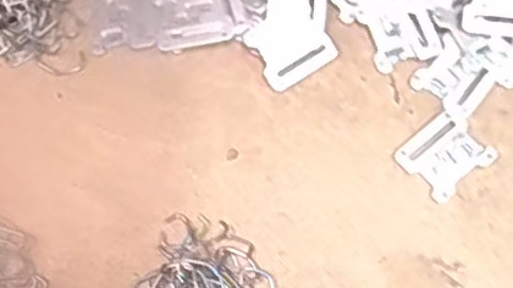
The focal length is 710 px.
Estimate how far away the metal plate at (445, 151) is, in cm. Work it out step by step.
Edge pixels: (407, 173), (465, 119)
Real span ≈ 5.0 cm
Span in pixels = sqrt((465 - 407)^2 + (173 - 119)^2) = 79 px
Depth = focal length * real span / span in pixels = 710 * 5.0 / 79 = 44.9 cm
